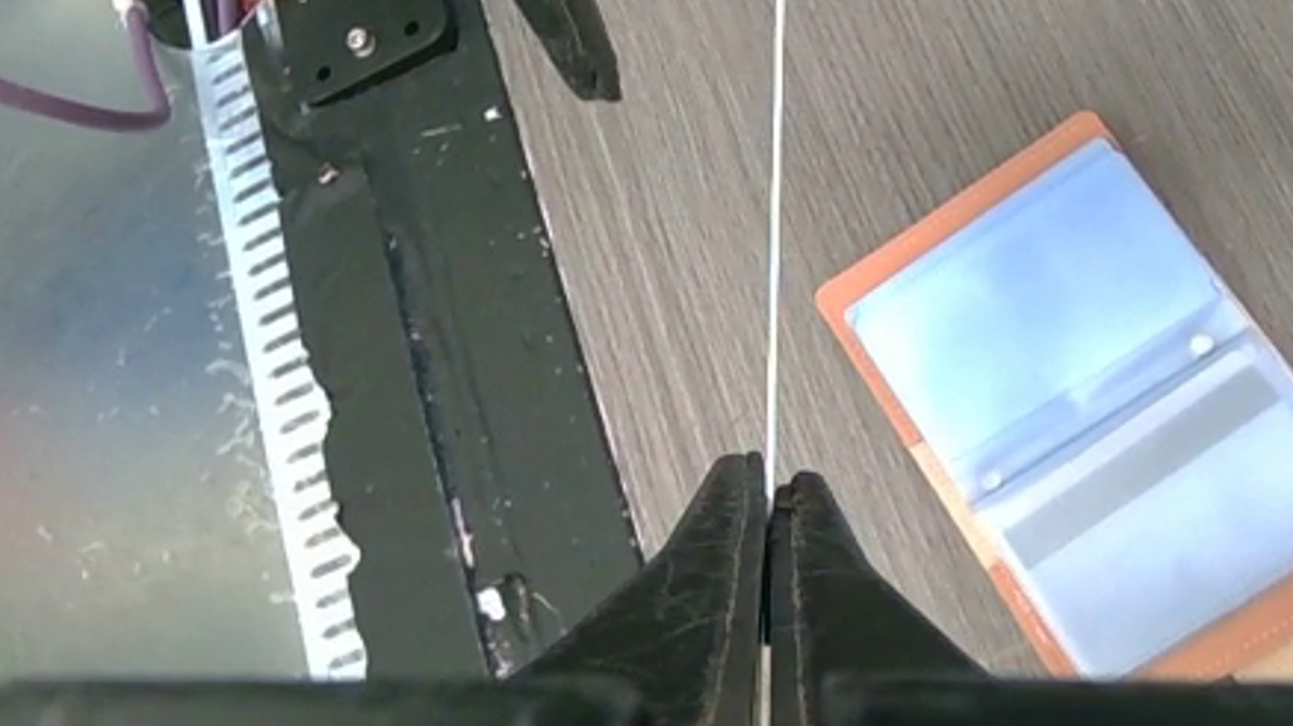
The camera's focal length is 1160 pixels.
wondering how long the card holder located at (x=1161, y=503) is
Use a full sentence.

Taking its longest dimension, the card holder located at (x=1161, y=503) measures about 15.7cm.

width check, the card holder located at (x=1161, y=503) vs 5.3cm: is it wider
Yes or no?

Yes

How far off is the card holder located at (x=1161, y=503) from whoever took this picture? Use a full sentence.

The card holder located at (x=1161, y=503) has a depth from the camera of 32.3cm.

